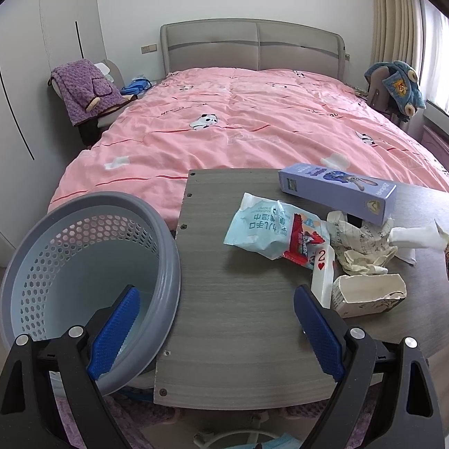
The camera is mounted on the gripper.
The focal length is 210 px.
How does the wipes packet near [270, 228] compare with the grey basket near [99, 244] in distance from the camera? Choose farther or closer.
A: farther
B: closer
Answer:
B: closer
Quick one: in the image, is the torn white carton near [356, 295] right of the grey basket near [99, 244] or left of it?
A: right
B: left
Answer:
A: right
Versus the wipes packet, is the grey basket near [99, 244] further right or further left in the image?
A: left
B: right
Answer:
A: left
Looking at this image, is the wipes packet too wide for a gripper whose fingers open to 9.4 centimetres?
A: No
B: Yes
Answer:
A: No
